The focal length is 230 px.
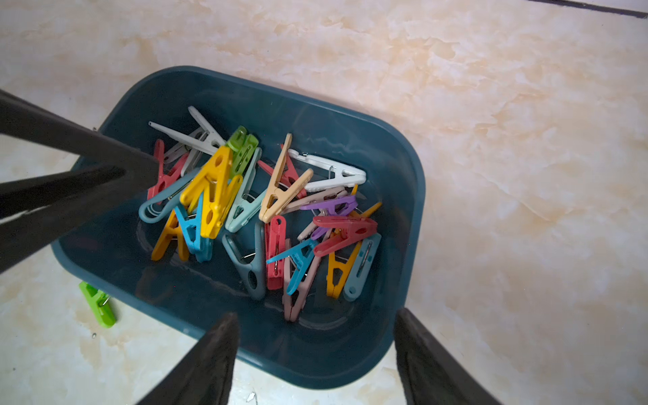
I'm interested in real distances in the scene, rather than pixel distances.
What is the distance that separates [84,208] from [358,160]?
0.181 m

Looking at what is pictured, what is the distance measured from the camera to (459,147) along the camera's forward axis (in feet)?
0.773

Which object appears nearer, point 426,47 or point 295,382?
point 295,382

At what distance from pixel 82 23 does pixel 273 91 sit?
1.170 ft

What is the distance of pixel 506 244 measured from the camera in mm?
204

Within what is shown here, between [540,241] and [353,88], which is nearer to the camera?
[540,241]

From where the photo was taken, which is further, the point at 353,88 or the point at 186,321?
the point at 353,88

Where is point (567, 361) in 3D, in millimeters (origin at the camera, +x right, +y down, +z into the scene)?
(194, 119, 175)

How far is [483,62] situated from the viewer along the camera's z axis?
0.268 metres

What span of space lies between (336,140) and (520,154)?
0.193 metres

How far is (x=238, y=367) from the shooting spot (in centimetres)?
18.3

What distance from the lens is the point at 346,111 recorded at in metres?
0.173

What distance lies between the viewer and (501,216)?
21.2cm

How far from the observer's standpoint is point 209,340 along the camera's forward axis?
0.077m

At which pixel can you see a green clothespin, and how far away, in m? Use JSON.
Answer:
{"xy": [98, 304], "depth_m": 0.194}

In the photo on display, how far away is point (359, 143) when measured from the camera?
19.0 centimetres

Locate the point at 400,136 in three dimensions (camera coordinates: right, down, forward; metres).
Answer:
(0.060, -0.041, 0.164)

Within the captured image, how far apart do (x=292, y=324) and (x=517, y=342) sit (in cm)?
18.0
